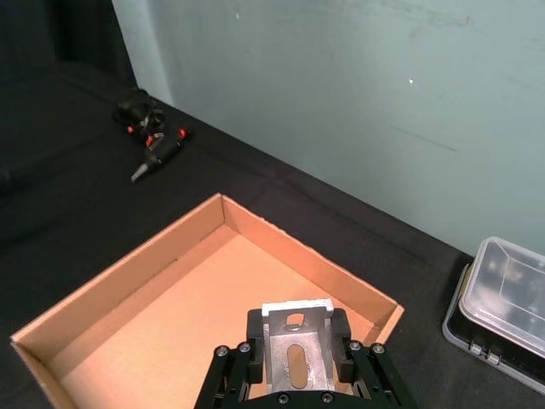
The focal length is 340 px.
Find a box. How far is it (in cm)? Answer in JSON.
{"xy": [129, 341], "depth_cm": 26.8}
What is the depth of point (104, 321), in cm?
28.0
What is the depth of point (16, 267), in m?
0.317
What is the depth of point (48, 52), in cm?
68.7
